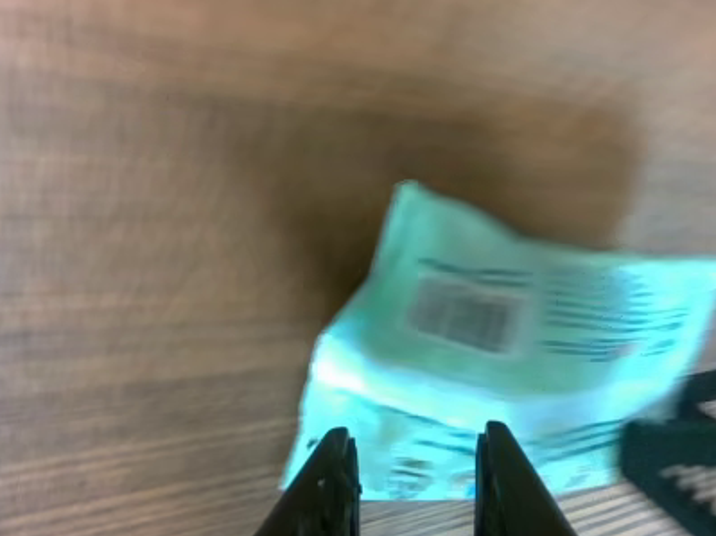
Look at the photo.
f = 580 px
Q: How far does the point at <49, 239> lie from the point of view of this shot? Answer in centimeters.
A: 12.2
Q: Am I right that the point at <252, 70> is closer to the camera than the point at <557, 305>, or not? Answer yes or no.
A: Yes.
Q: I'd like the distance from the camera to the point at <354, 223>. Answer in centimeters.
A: 14.7
